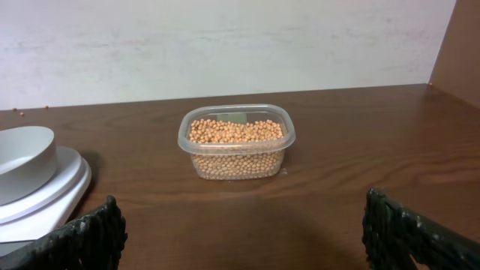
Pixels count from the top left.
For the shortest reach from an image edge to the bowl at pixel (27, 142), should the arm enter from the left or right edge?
left
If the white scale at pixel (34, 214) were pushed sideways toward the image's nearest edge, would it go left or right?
left
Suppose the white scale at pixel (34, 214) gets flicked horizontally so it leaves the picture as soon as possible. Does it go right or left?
left
